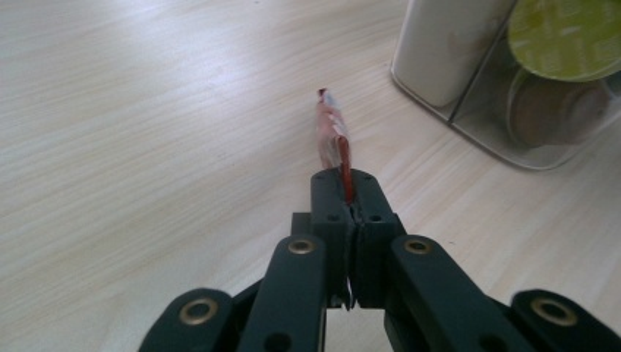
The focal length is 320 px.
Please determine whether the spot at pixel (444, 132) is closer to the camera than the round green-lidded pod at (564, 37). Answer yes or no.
no
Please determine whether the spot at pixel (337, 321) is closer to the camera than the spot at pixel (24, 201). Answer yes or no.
yes
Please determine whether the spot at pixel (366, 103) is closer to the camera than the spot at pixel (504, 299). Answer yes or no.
no
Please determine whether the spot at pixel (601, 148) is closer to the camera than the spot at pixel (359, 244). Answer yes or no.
no
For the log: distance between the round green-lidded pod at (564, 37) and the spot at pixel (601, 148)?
131 mm
